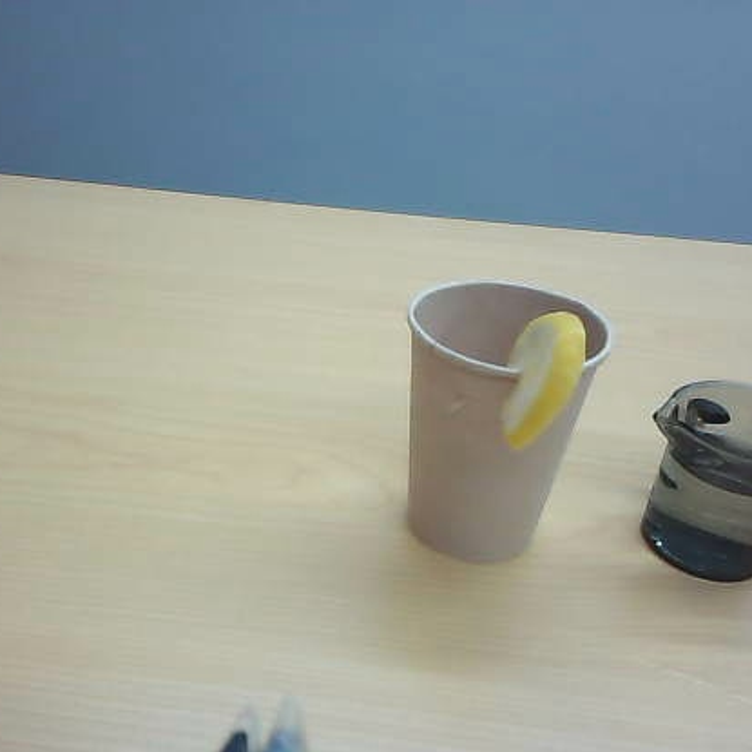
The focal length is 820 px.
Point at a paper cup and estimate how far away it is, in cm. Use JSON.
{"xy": [488, 424], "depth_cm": 27.8}
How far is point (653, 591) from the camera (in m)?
0.319
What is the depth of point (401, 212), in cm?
68.7
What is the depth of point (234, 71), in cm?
64.4
